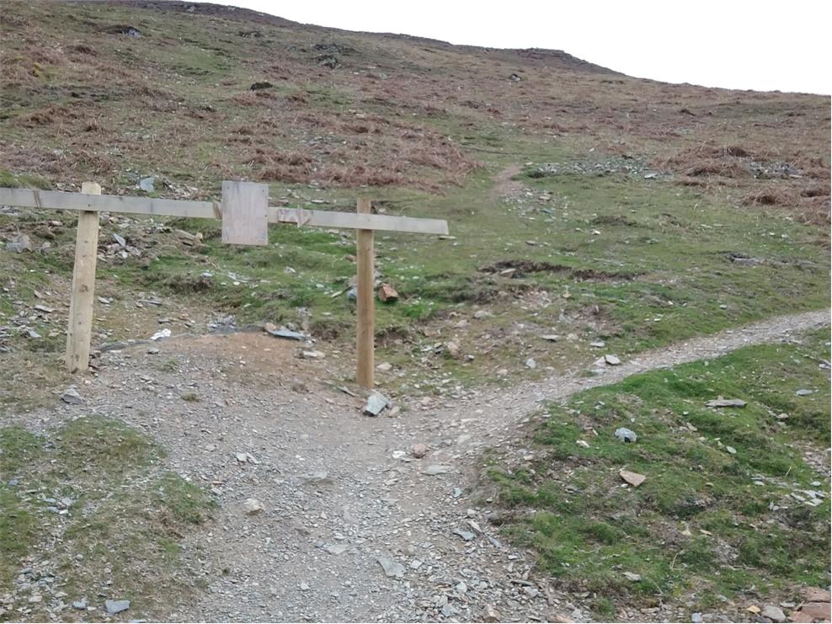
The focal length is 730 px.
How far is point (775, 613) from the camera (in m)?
5.72
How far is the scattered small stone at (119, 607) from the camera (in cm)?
502.0
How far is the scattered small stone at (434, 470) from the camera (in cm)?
764.1
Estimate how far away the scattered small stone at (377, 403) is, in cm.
921.9
